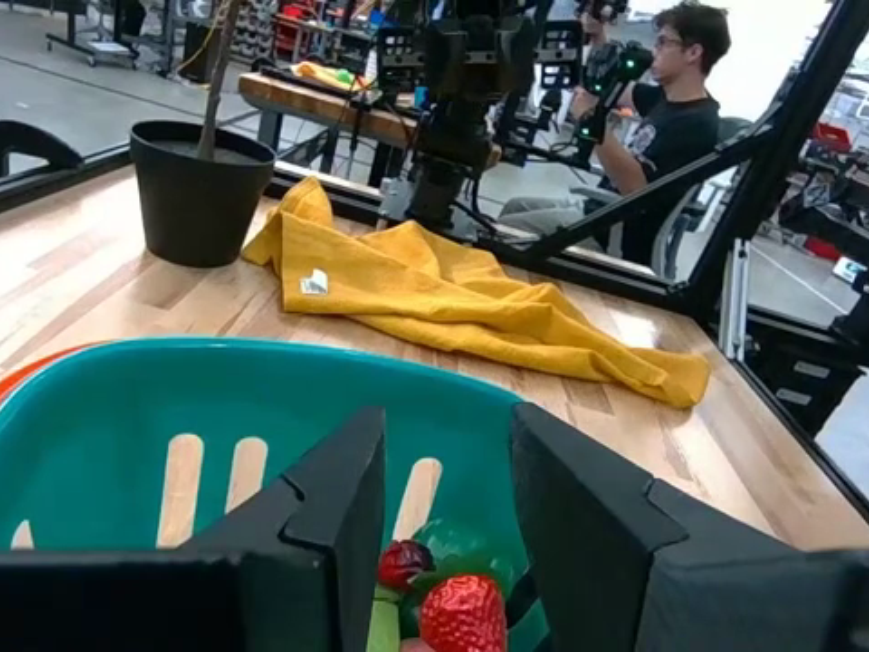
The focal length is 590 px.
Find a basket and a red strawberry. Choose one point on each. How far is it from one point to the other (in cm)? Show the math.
Basket: at (133, 442), depth: about 23.1 cm
Red strawberry: at (462, 609), depth: about 20.3 cm
Gap across the image: about 13.8 cm
Depth gap = 23.1 - 20.3 = 2.8 cm
Straight-line distance = sqrt(gap across the image^2 + depth gap^2) = sqrt(13.8^2 + 2.8^2) = 14.1 cm
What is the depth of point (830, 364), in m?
0.767
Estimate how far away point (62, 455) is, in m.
0.211
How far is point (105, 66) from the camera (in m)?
5.346
